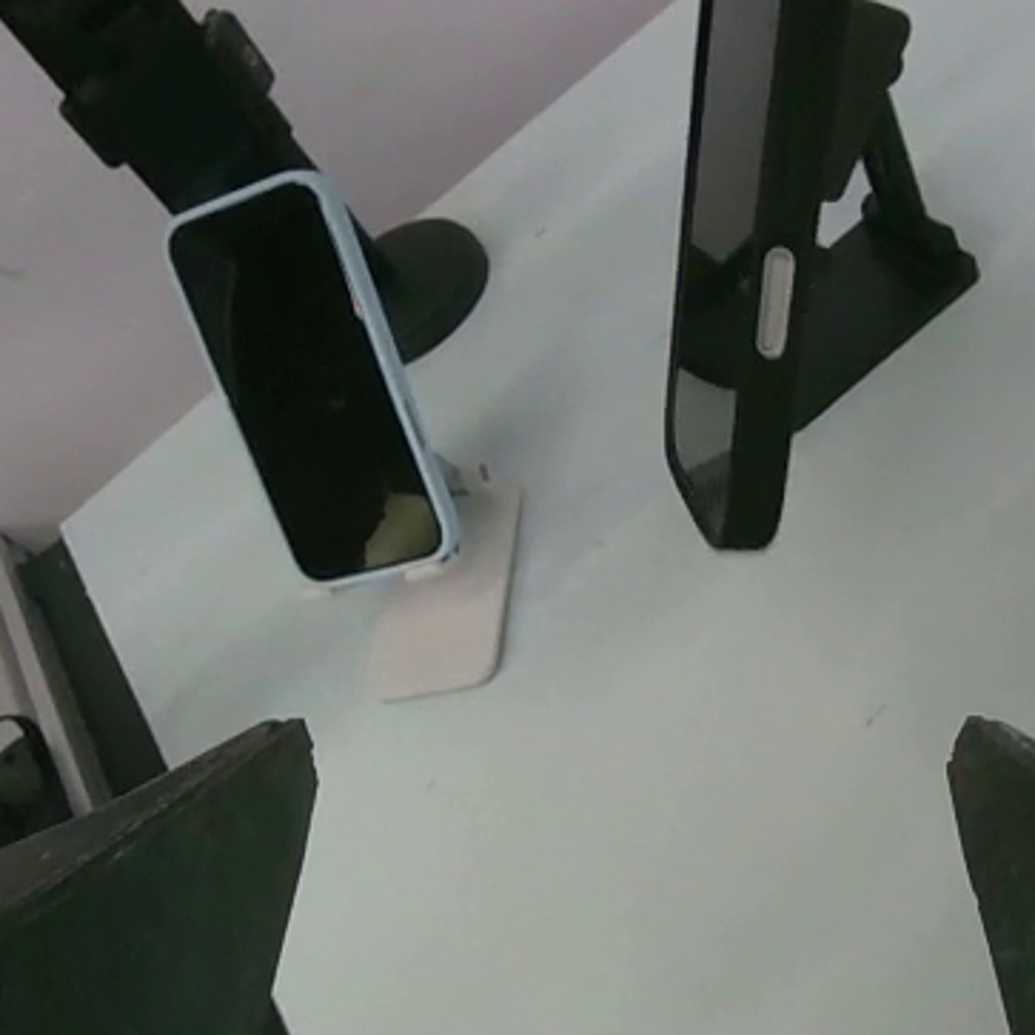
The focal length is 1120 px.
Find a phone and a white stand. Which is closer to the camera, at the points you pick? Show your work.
Phone: pixel (272, 272), depth ≈ 40.4 cm
White stand: pixel (437, 642), depth ≈ 48.3 cm
Compare the depths: 40.4 < 48.3
Closer: phone
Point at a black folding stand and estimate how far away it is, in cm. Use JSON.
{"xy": [899, 269], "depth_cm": 49.1}
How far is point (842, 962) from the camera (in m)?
0.346
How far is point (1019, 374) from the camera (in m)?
0.443
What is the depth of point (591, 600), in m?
0.468
